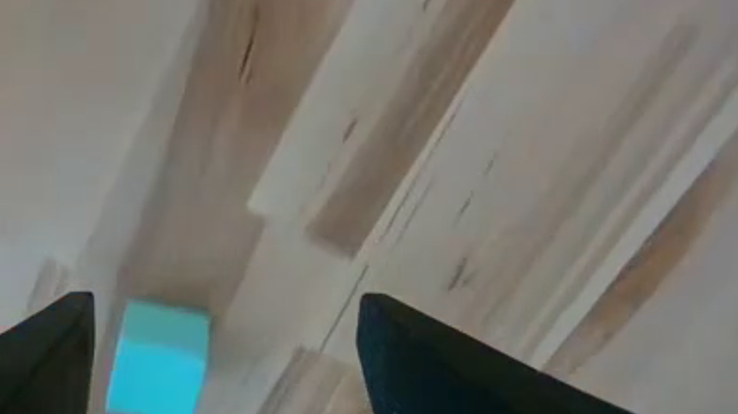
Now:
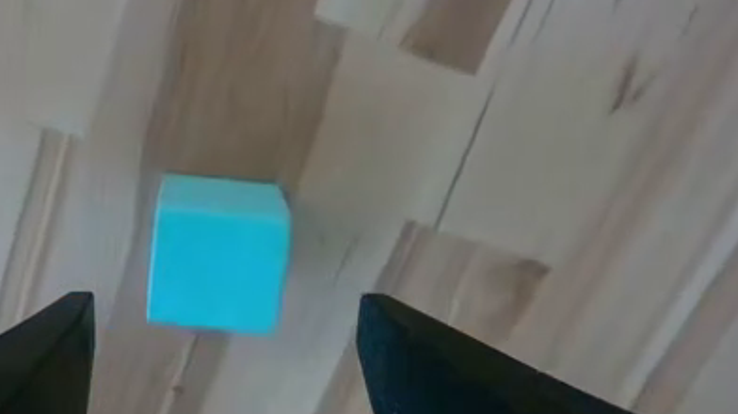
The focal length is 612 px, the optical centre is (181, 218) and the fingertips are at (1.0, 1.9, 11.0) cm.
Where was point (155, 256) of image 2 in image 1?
[117, 359]
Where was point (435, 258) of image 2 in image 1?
[317, 374]
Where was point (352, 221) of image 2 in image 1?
[258, 344]
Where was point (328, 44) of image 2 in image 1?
[254, 225]
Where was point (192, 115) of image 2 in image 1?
[153, 262]
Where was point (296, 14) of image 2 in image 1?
[233, 203]
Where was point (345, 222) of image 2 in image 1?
[253, 345]
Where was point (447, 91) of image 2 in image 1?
[334, 265]
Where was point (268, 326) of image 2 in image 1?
out of view
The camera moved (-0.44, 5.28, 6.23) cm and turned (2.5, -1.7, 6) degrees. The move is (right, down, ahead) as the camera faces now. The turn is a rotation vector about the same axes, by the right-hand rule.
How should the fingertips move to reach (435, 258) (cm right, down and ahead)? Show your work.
In image 1: (317, 374)
Lens distortion: small
With the camera's turn undone = (317, 374) rotated by (-2.5, 1.7, -6) degrees = (355, 388)
Parallax in y = 388 − 258 = 130 px
Pixels from centre = 388 − 218 = 170 px
Depth = (focal length × move down − pixels from centre × move ahead) ÷ parallax = (612 × 5.28 − 170 × 6.23) ÷ 130 = (3231.36 − 1059.1) ÷ 130 = 2172.26 ÷ 130 = 16.7 cm
Right of the camera = (x − centre x) × depth ÷ focal length = (435 − 181) × 16.7 ÷ 612 = 6.9 cm
Down from the camera = (y − centre y) × depth ÷ focal length = (258 − 218) × 16.7 ÷ 612 = 1.1 cm
From the fingertips = (right, down, depth) − fingertips = (6.9, 1.1, 16.7) − (1.0, 1.9, 11.0) = (5.9, -0.8, 5.7) cm
Between the fingers? no
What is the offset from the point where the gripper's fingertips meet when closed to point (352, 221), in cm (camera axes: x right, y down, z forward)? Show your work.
In image 1: (258, 344)
Lens distortion: small
With the camera's turn undone = (258, 344) rotated by (-2.5, 1.7, -6) degrees = (292, 363)
Parallax in y = 363 − 221 = 142 px
Pixels from centre = 363 − 218 = 145 px
Depth = (focal length × move down − pixels from centre × move ahead) ÷ parallax = (612 × 5.28 − 145 × 6.23) ÷ 142 = (3231.36 − 903.35) ÷ 142 = 2328.01 ÷ 142 = 16.4 cm
Right of the camera = (x − centre x) × depth ÷ focal length = (352 − 181) × 16.4 ÷ 612 = 4.6 cm
Down from the camera = (y − centre y) × depth ÷ focal length = (221 − 218) × 16.4 ÷ 612 = 0.1 cm
From the fingertips = (right, down, depth) − fingertips = (4.6, 0.1, 16.4) − (1.0, 1.9, 11.0) = (3.6, -1.8, 5.4) cm
Between the fingers? no
